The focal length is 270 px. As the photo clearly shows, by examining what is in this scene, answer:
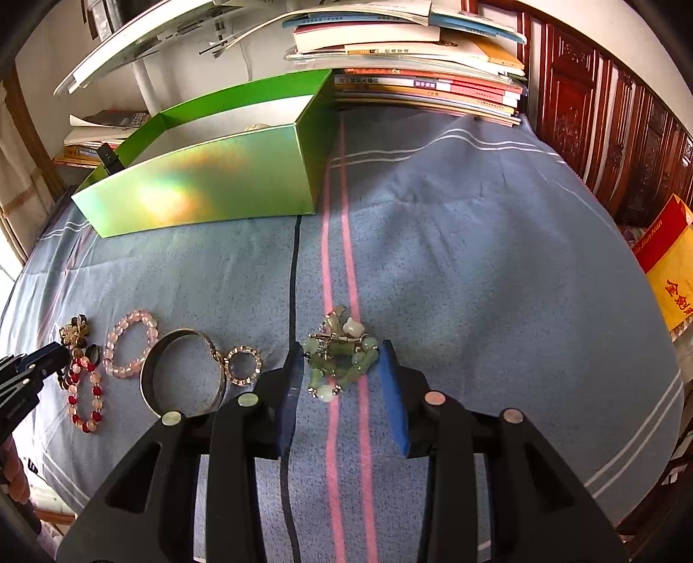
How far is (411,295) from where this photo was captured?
0.478ft

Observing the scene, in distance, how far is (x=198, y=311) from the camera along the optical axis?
0.154 metres

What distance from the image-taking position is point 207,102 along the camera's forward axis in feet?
0.892

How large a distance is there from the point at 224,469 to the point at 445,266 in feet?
0.493

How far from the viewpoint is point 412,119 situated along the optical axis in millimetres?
258

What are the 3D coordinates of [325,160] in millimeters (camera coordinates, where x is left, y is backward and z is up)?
(15, -218, 107)

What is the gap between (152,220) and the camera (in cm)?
19.8

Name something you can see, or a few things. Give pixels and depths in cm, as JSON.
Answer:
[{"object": "blue cloth", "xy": [477, 260], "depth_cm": 15.5}]

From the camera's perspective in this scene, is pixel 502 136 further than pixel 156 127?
No

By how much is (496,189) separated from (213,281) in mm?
236

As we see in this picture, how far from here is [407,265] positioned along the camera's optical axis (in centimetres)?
15.7

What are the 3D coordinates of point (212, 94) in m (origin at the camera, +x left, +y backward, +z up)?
(0.176, -0.262, 0.252)

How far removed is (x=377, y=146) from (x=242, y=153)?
5.70 inches

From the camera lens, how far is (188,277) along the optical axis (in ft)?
0.561

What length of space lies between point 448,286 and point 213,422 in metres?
0.135

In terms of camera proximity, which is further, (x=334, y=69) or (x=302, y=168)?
(x=334, y=69)

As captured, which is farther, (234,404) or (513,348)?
(513,348)

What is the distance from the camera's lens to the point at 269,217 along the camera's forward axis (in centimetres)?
19.6
